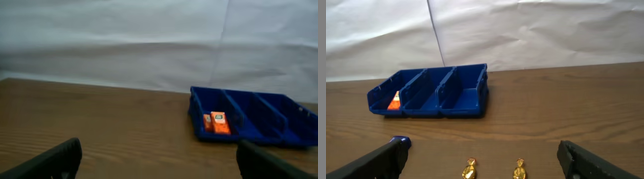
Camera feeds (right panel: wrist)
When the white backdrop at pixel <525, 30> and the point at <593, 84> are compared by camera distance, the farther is the white backdrop at pixel <525, 30>.
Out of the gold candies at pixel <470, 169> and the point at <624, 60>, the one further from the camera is the point at <624, 60>.
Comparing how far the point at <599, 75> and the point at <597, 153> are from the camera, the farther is the point at <599, 75>.
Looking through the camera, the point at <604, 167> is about 65 millimeters away.
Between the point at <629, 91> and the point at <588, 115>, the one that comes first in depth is the point at <588, 115>.
